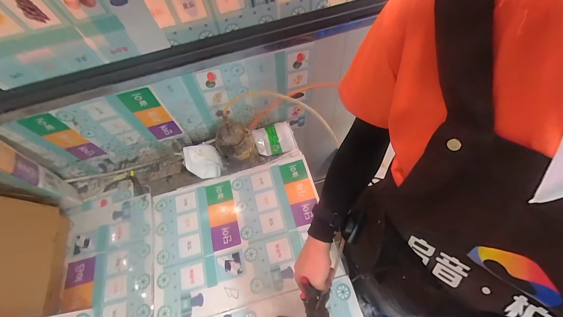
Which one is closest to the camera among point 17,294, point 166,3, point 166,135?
point 166,3

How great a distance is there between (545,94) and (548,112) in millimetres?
14

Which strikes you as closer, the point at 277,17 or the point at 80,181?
the point at 277,17

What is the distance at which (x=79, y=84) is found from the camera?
0.588 meters

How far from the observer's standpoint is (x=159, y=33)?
0.542 metres

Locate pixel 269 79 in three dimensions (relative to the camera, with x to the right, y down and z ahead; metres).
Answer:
(-0.036, -0.243, 0.740)

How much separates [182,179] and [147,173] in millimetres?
134

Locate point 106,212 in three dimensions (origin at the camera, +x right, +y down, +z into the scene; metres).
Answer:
(-0.577, 0.178, 0.794)

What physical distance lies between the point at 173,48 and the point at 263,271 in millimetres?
631

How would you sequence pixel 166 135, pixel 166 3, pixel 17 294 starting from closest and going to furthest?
pixel 166 3, pixel 17 294, pixel 166 135

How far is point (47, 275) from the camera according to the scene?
653mm

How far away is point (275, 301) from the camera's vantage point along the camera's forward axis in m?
0.654

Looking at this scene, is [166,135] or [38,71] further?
[166,135]

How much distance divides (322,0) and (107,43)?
20.14 inches

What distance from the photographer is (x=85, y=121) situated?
2.232ft

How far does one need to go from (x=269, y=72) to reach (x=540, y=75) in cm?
61.8

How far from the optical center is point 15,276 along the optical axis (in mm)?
587

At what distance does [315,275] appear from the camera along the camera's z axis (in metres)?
0.467

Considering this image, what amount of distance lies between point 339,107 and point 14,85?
939mm

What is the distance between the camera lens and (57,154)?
75.3 cm

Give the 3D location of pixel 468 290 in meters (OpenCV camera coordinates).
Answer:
(0.239, 0.169, 0.309)

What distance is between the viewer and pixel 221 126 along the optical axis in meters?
0.835

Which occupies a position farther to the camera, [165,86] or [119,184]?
[119,184]
